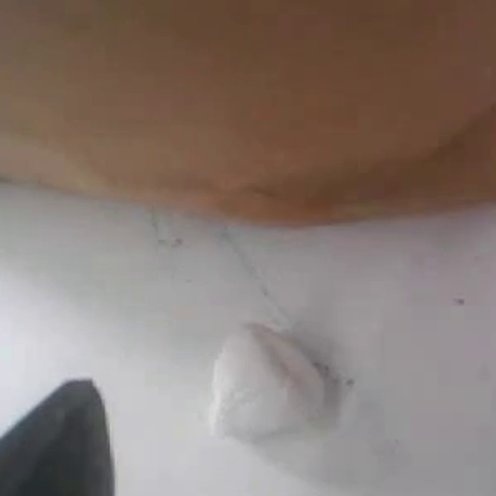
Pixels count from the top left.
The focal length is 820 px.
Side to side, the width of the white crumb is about 24 mm.
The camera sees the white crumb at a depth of 168 mm.
